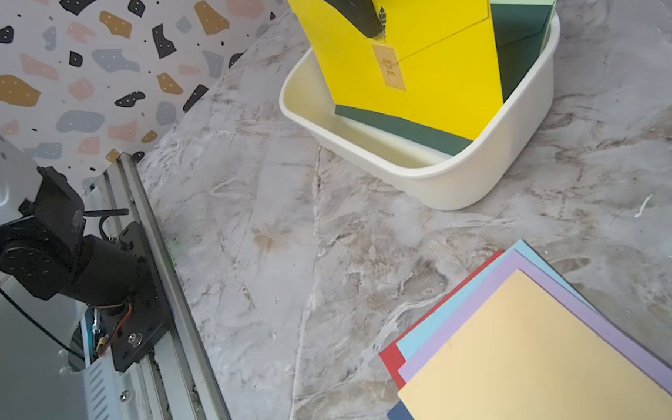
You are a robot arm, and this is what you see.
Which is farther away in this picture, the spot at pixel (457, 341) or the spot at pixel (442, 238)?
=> The spot at pixel (442, 238).
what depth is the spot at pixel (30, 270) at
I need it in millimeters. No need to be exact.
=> 395mm.
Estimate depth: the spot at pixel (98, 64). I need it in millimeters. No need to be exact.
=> 674mm.
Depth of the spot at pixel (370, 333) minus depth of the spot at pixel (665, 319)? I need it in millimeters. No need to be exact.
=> 100mm.
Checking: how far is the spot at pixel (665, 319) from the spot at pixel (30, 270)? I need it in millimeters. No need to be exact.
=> 492mm.
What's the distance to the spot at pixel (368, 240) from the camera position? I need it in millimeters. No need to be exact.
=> 334mm.
